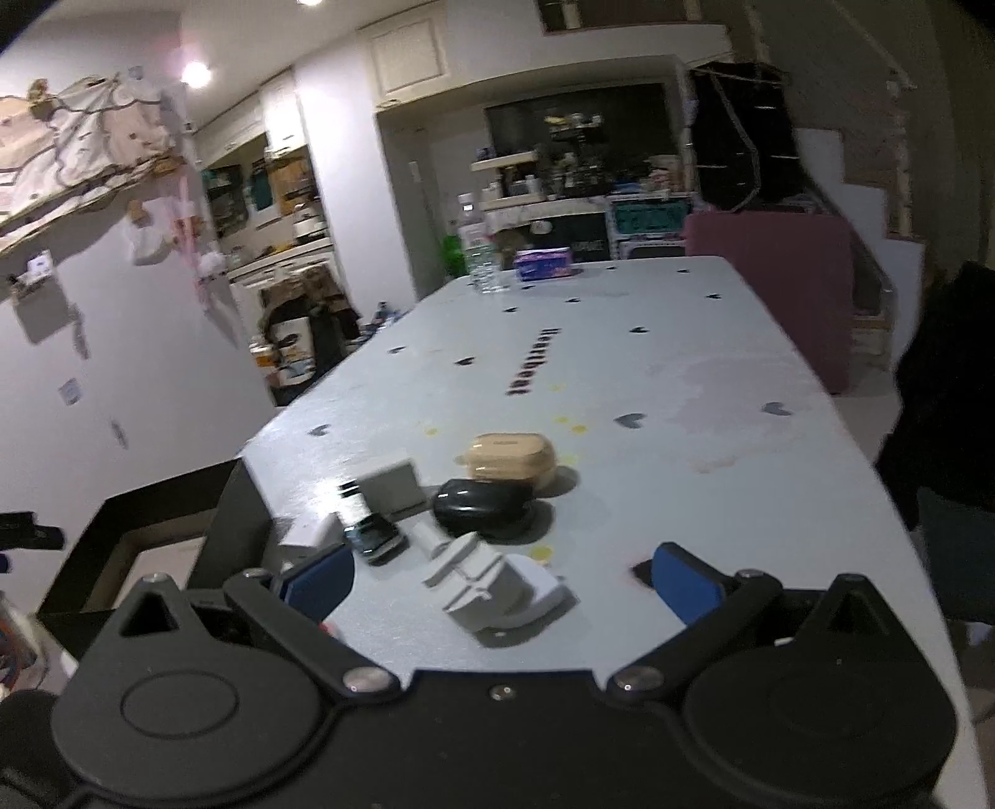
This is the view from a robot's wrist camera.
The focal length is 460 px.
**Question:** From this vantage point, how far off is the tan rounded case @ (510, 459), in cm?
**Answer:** The camera is 34.8 centimeters from the tan rounded case @ (510, 459).

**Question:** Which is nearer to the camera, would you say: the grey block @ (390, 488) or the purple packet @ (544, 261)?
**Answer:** It's the grey block.

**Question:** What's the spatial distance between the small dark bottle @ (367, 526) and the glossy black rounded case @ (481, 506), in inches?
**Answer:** Straight line: 3.8 inches.

